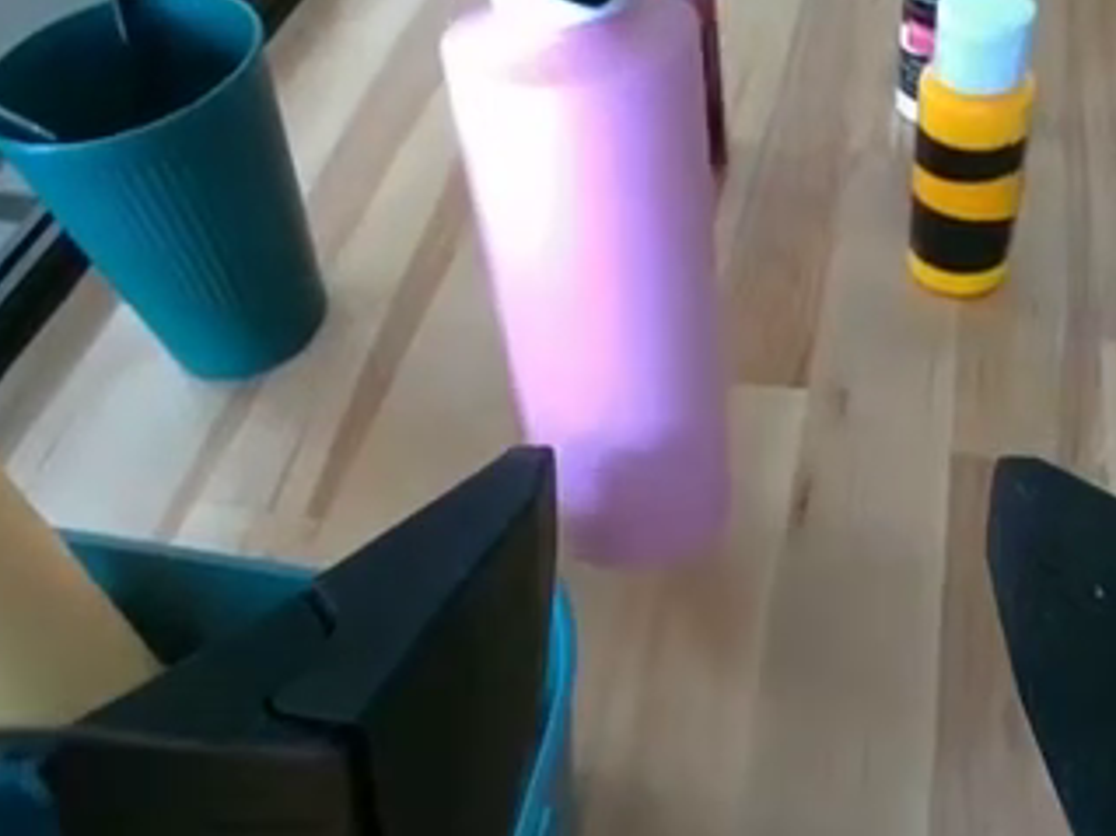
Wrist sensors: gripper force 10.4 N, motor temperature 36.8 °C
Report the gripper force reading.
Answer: 10.4 N
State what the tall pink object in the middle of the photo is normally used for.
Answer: It looks like a bottle, which is normally used for holding liquid.
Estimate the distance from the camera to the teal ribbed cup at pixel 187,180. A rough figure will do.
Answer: 31 cm
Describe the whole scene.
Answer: A gripper with two dark jaws is held over a light wooden surface with a striped grain. A pink bottle-like object stands near the middle, with a teal ribbed cup to its left and a yellow-and-black striped container with a pale top to its right. Part of another teal container shows at the lower left, behind the gripper's jaw.
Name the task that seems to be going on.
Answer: Possibly reaching for an object on the table
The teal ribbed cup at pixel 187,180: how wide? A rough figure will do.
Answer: 7 cm
